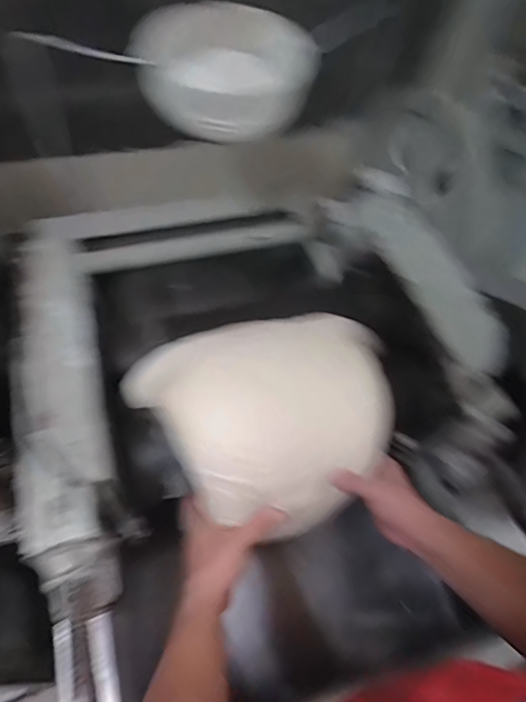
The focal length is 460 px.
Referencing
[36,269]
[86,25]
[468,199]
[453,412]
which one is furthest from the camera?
[468,199]

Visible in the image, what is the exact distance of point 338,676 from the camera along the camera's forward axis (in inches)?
33.20

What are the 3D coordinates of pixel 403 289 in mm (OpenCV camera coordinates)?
(189, -83, 621)

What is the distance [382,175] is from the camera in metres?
0.875

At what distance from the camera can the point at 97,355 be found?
51.0 cm

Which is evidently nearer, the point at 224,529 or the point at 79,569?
the point at 79,569

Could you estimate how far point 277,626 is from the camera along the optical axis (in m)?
0.871

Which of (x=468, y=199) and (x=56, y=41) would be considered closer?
(x=56, y=41)

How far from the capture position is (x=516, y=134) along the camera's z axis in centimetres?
104.0

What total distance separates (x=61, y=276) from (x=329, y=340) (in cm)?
33.5

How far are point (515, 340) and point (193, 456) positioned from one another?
42.9 cm

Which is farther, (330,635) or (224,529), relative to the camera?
(330,635)

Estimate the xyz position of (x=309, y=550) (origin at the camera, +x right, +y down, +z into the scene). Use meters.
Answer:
(0.096, 0.408, 0.945)

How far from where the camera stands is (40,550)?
0.464 meters

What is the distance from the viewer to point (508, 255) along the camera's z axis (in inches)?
41.87

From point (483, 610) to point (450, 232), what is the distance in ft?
2.757

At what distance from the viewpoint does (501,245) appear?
3.512ft

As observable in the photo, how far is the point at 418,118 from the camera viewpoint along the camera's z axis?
0.898 m

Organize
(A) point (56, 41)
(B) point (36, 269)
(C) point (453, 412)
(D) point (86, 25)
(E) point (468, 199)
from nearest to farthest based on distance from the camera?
(A) point (56, 41)
(B) point (36, 269)
(C) point (453, 412)
(D) point (86, 25)
(E) point (468, 199)

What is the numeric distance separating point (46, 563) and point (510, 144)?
123.3cm

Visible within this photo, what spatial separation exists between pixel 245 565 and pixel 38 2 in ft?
3.612

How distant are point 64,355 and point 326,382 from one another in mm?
299

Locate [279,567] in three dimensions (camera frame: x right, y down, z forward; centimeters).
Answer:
(3.2, 43.2, 92.2)
